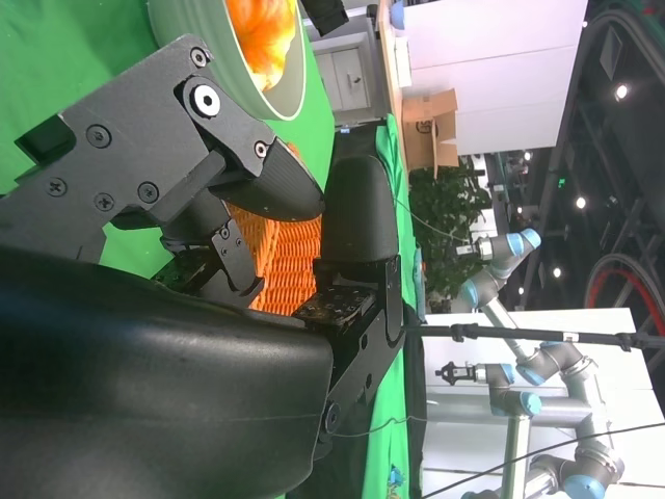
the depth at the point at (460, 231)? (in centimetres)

~507.9 cm

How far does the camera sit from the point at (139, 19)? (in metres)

~0.332 m

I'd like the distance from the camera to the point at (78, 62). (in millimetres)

~267 mm

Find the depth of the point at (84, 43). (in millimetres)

~274 mm

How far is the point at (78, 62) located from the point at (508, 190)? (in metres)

~6.319 m

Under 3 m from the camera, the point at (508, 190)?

No

